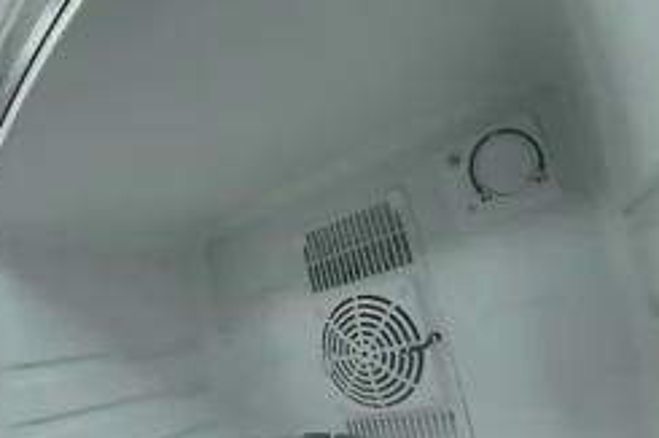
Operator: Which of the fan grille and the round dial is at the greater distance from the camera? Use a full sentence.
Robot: Given the fan grille and the round dial, the farther one from the lens is the fan grille.
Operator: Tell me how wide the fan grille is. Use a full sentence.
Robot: The width of the fan grille is 8.1 centimeters.
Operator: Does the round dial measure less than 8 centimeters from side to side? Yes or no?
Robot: yes
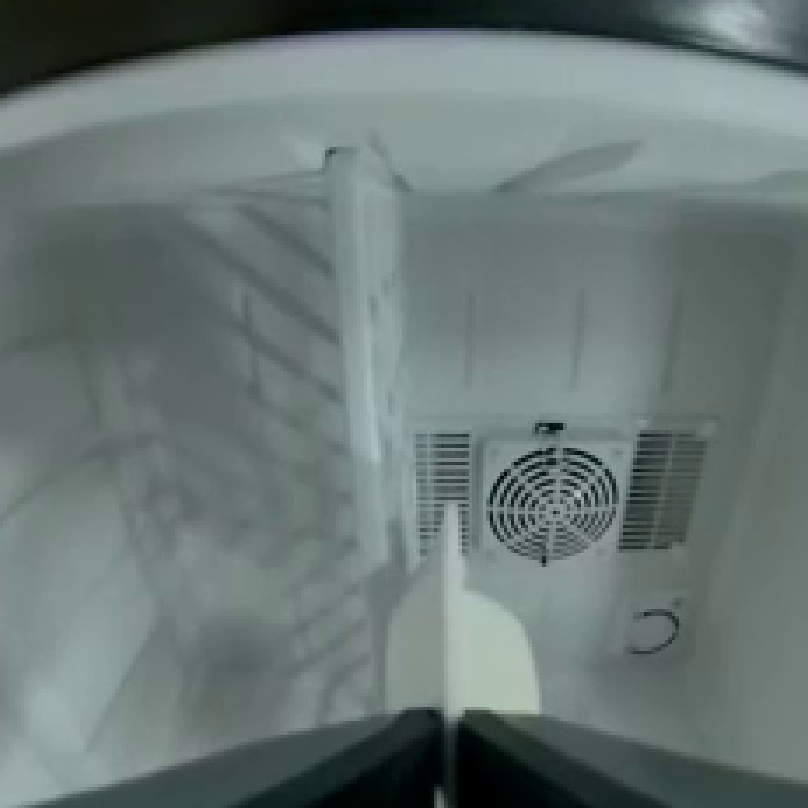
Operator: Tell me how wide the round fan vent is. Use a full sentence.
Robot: The width of the round fan vent is 8.2 centimeters.
